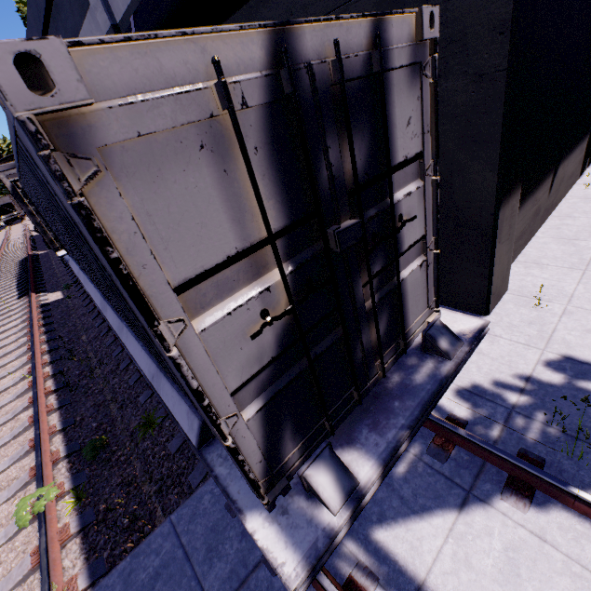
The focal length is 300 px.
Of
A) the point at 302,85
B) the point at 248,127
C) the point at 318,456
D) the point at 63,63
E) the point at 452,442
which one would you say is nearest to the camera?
the point at 63,63

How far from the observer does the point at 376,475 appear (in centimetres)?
215

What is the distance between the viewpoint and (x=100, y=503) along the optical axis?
416 cm

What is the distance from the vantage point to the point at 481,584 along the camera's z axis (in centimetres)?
259

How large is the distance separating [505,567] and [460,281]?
384 cm

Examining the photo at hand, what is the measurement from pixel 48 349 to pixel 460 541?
32.9 ft

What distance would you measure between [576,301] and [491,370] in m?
2.24

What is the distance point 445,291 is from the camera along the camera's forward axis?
555 centimetres

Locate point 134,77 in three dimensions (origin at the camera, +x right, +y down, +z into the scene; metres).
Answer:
(-0.57, -0.77, 1.05)

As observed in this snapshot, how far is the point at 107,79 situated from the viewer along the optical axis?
1.01 meters

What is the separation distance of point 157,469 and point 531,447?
493 cm

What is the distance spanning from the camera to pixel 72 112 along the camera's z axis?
0.97 metres

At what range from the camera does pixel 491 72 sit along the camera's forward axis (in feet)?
11.5

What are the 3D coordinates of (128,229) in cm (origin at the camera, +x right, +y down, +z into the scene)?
(-65, -26, 116)

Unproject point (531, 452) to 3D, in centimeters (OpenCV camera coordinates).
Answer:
(263, 175, 331)

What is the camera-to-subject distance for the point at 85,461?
4857 millimetres

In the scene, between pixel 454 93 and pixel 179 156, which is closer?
pixel 179 156

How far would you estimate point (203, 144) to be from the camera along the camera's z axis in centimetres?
127

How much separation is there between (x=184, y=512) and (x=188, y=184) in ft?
13.5

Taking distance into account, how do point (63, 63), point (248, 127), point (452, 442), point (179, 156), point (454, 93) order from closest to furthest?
point (63, 63), point (179, 156), point (248, 127), point (452, 442), point (454, 93)

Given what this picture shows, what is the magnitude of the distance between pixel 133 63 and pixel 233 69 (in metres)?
0.41

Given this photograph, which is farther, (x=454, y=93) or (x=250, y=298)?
(x=454, y=93)

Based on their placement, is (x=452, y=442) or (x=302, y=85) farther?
(x=452, y=442)
